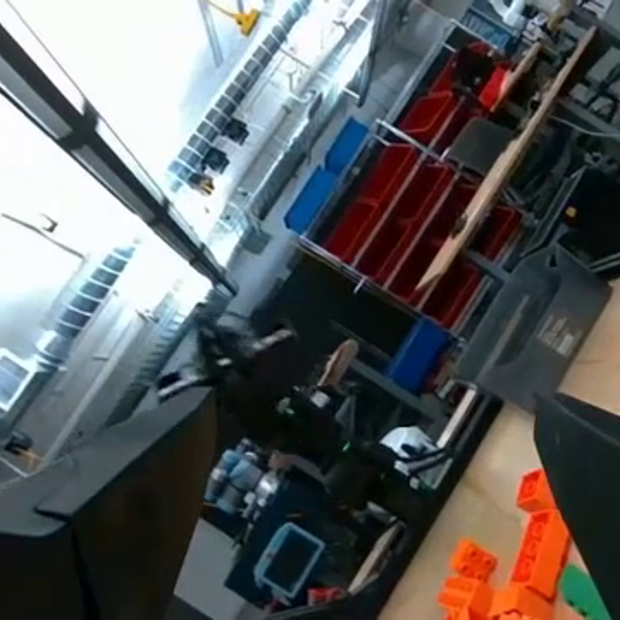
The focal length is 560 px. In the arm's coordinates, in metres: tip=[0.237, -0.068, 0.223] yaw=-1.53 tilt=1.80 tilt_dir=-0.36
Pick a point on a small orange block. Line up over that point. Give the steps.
Small orange block: pixel (536, 496)
Spot straight below the gripper: right of the image
Gap right in the image ≈ 0.000 m
Gap up in the image ≈ 0.391 m
Image right, in the arm's axes = (cos(yaw), sin(yaw)) = (cos(-1.53), sin(-1.53)) = (0.041, -0.999)
Image up, in the arm's axes = (-sin(yaw), cos(yaw)) = (0.999, 0.041)
Move = gap right · image right + gap up · image up = 0.000 · (0.041, -0.999) + 0.391 · (0.999, 0.041) = (0.391, 0.016) m
New position = tip + move = (0.237, -0.068) + (0.391, 0.016) = (0.628, -0.052) m
Distance to move = √(0.391² + 0.016²) = 0.391 m
Lined up before moving (within 0.02 m)? 0.391 ≥ 0.02, so no
